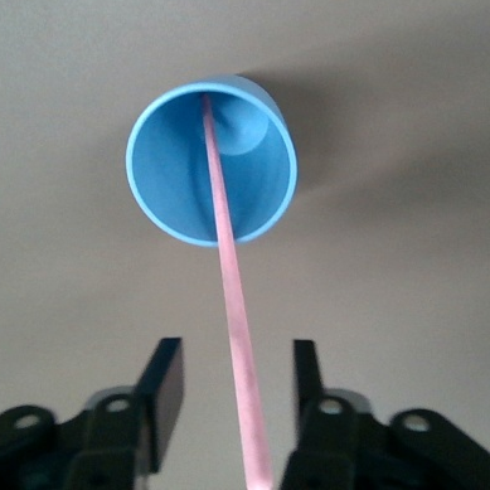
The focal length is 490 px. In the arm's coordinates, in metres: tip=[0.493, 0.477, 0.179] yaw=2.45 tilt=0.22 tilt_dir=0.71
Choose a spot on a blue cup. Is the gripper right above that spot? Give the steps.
Blue cup: pixel (165, 153)
Where the gripper would land: (239, 367)
Offset right in the picture ≈ -0.048 m
Offset up in the picture ≈ 0.044 m
Picture right, in the arm's axes = (cos(yaw), sin(yaw)) = (cos(2.45), sin(2.45)) = (-0.770, 0.638)
Picture up, in the arm's axes = (-sin(yaw), cos(yaw)) = (-0.638, -0.770)
Move = offset right × picture right + offset up × picture up = -0.048 × (-0.770, 0.638) + 0.044 × (-0.638, -0.770) = (0.009, -0.065) m
Target = tip + move = (0.493, 0.477) + (0.009, -0.065) = (0.502, 0.412) m
Length of the move = √(0.009² + (-0.065)²) = 0.066 m
Lined up (within 0.02 m)? 0.066 ≥ 0.02, so no
